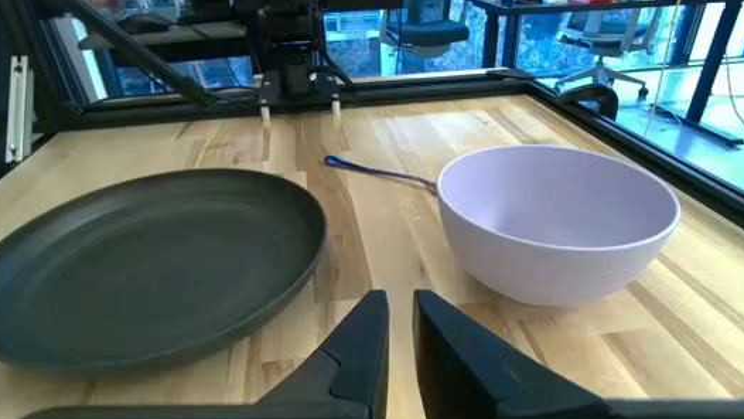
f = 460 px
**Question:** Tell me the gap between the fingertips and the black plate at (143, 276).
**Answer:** approximately 29.8 cm

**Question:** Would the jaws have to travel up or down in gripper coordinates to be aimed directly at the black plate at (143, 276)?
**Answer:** down

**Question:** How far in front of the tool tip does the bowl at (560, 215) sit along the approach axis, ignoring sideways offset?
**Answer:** approximately 24.5 cm

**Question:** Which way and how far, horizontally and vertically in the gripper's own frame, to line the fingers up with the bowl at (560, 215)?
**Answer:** right by 14.6 cm; down by 6.0 cm

